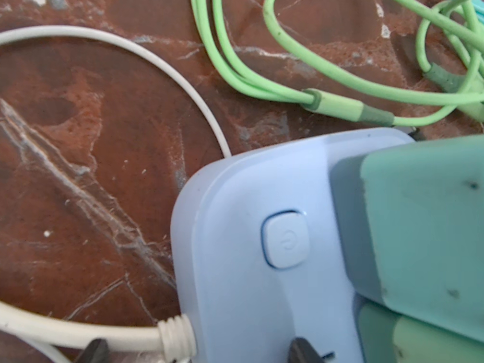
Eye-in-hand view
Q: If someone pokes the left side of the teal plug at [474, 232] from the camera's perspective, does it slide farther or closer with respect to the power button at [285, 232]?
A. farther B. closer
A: A
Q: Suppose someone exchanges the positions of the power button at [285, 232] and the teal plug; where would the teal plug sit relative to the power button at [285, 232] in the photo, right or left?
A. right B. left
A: B
